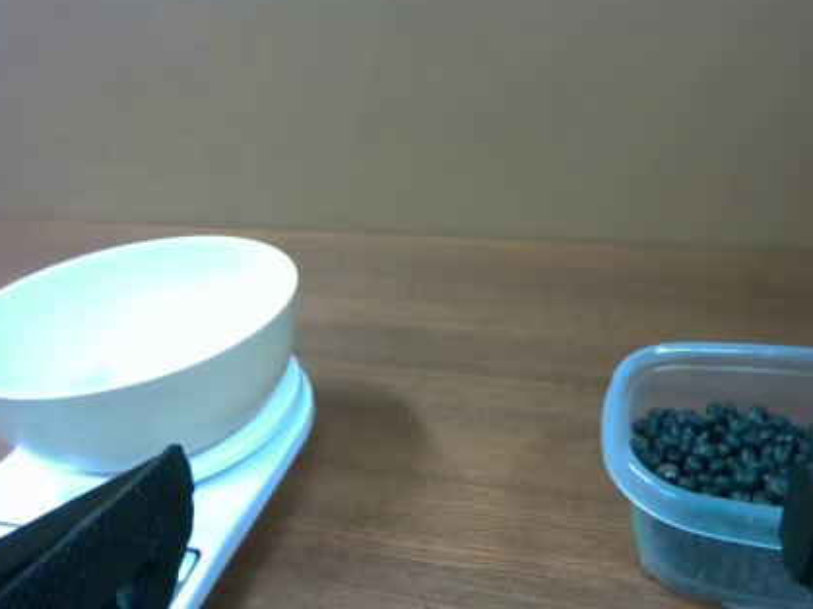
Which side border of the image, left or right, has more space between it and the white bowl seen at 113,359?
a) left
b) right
b
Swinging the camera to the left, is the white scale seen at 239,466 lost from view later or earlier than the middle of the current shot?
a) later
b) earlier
a
